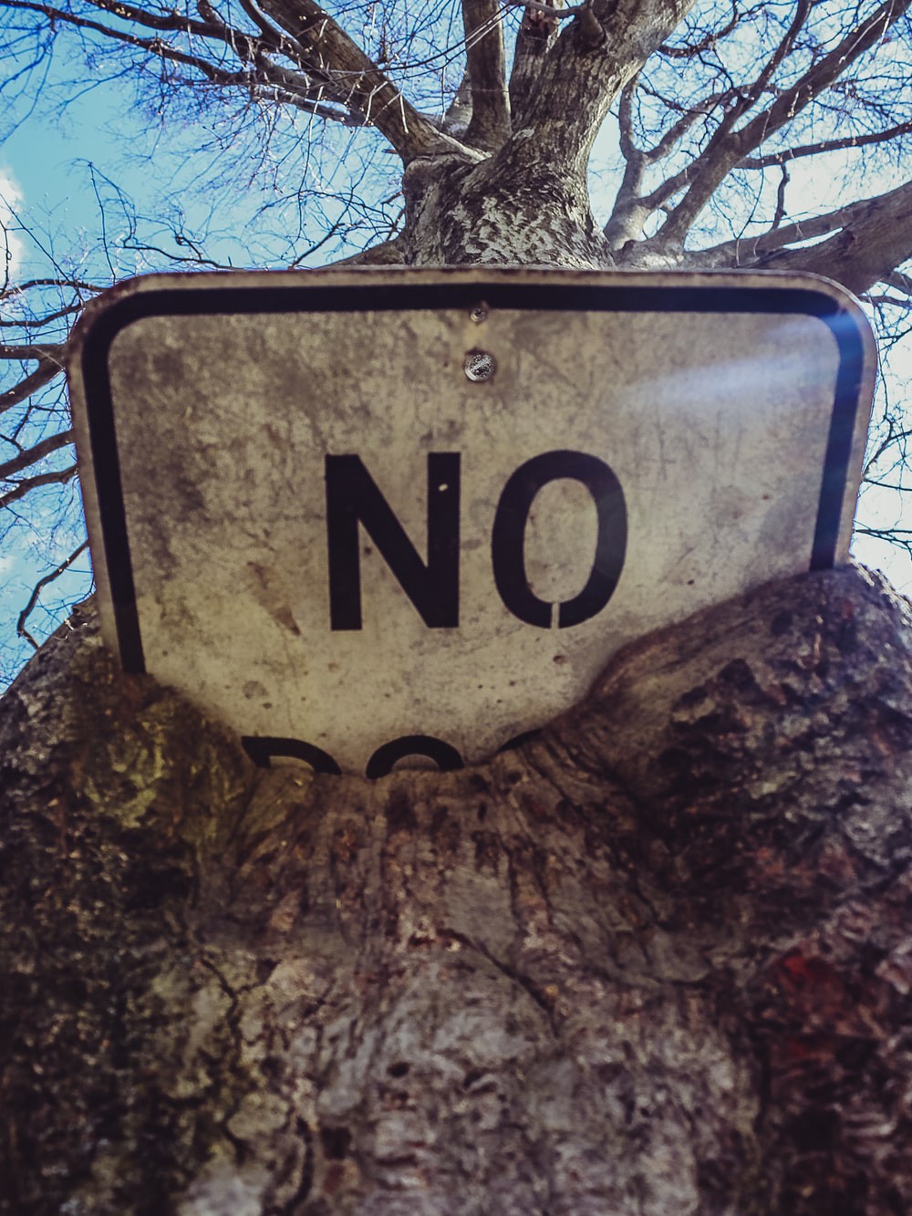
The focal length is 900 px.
**Is the black letter o at column 516, row 536 located more distant from the camera compared to the surface at column 577, row 977?**
Yep.

**Can you estimate how far the black letter o at column 516, row 536 is from the black border on sign at column 452, row 299? (in centimetres)**
About 9.2 cm.

**Judging from the image, how far is the surface at column 464, row 959 from the black letter n at column 393, row 541? (in centimetres)**
About 15.4 cm.

**how far away is the surface at column 271, row 934 from the surface at column 577, row 977
(in centimetres)**
About 10.1 cm.

**The black letter n at column 393, row 541 and the surface at column 271, row 934: which is further from the camera?**
The black letter n at column 393, row 541.

